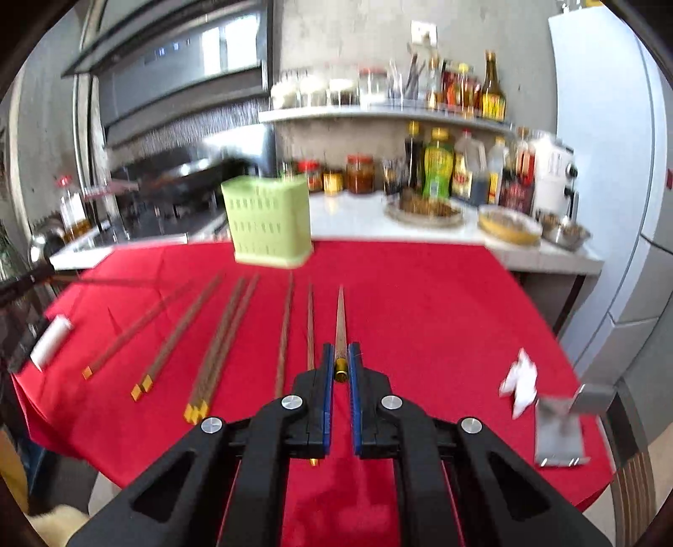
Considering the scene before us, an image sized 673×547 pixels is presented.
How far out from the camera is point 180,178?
56.2cm

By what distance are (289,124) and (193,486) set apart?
0.950 metres

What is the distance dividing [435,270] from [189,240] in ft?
1.834

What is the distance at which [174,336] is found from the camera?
0.922 ft

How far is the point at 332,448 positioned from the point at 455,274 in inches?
12.74

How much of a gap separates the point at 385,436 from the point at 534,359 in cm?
28.3

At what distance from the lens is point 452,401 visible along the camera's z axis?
212mm

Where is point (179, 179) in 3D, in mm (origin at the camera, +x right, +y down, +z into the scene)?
(-437, -294, 563)

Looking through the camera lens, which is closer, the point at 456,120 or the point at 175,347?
the point at 175,347

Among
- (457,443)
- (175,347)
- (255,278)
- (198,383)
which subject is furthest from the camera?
(255,278)

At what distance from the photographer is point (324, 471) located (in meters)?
0.165

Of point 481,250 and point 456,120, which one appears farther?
point 456,120

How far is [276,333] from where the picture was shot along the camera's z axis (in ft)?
0.972

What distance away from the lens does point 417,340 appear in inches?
11.06

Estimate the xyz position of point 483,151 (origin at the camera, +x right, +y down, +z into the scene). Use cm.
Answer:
(45.5, -43.2, 64.8)

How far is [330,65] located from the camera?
0.623 m

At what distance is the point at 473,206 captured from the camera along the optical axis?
0.735 meters

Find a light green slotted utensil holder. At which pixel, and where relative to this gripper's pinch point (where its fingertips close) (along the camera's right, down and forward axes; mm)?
[269,223], offset (-113, -138, 266)
